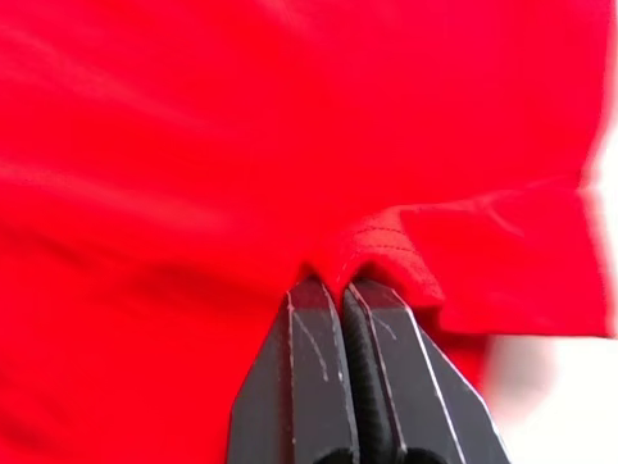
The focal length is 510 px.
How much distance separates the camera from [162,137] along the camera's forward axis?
155 millimetres

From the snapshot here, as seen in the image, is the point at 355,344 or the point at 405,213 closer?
the point at 355,344

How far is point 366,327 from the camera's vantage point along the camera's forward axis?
7.2 cm

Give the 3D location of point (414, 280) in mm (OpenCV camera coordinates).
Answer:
(22, 10, 108)

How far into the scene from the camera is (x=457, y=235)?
0.132 metres

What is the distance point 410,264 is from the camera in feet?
0.366

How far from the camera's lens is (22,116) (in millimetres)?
152

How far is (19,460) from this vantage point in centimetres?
12.4

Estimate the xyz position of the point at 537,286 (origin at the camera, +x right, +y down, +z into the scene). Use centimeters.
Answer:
(5.7, 1.4, 12.9)

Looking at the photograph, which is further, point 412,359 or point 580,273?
point 580,273

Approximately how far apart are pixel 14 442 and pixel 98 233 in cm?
5.9

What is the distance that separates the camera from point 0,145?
0.147 meters

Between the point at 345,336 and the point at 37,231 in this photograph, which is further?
the point at 37,231

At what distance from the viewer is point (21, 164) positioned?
0.145 m

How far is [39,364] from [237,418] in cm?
9.7

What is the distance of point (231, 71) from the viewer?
167 millimetres

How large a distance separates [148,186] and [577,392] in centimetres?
13.5

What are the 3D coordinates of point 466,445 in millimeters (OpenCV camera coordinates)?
(18, 25, 58)

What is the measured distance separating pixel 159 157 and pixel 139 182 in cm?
1.1

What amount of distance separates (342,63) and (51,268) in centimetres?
11.2

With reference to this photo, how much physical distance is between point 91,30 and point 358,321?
14.7 centimetres
